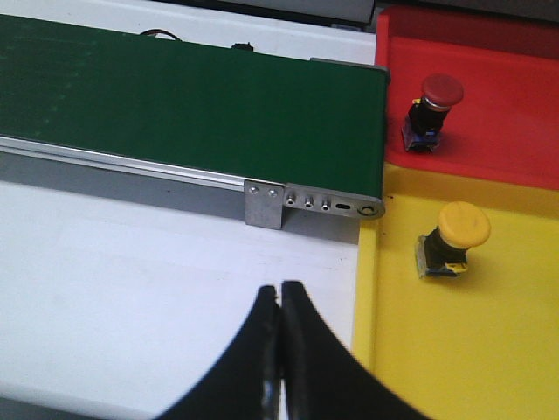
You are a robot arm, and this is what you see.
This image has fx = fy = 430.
Only counting the approach direction, the red cap is forward of the fingertip plane by 305 millimetres.
To bring the tool in line with the red tray at column 500, row 133, nudge it right.
To reach the red cap, the hand has to go right.
The side offset from the fingertips to the metal bracket at column 263, row 196 works out to 16 millimetres left.
Along where the gripper points, the separation between its tips and the red tray at column 500, row 133 is 370 millimetres.
Relative to the jaws, the side-to-side position of the yellow tray at column 465, row 346 is 146 millimetres right.
Along the tool axis, the metal bracket at column 263, row 196 sits beyond the tool tip by 236 millimetres.
